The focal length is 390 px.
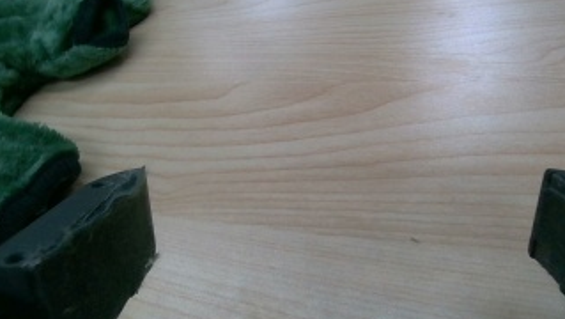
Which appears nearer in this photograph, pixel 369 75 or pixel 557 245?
pixel 557 245

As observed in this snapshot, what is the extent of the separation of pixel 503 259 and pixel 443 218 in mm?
22

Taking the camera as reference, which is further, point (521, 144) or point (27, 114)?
point (27, 114)

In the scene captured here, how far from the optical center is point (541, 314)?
10.1cm

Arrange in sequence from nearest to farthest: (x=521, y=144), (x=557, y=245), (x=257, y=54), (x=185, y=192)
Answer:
1. (x=557, y=245)
2. (x=521, y=144)
3. (x=185, y=192)
4. (x=257, y=54)

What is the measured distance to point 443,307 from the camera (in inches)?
4.30

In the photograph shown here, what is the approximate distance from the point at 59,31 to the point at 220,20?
9.8cm

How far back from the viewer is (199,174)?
0.560 ft

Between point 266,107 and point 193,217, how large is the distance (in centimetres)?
6.6

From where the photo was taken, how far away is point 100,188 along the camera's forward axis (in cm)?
7.9

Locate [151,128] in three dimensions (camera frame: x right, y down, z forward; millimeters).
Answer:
(-66, -16, 202)

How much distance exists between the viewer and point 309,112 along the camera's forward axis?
0.18 m

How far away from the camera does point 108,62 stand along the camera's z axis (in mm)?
262

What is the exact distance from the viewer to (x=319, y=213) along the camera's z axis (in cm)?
14.2

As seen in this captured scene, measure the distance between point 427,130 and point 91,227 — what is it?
130mm

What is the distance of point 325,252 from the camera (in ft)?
0.43

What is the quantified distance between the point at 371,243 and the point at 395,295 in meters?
0.02

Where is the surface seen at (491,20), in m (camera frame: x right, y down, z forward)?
(0.111, -0.074, 0.196)

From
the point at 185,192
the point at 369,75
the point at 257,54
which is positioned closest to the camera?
the point at 185,192

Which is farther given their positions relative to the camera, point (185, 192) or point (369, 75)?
point (369, 75)

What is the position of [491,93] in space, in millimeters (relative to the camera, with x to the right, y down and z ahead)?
(91, -29, 162)

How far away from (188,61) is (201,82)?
2.8 cm

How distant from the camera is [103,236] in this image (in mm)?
71
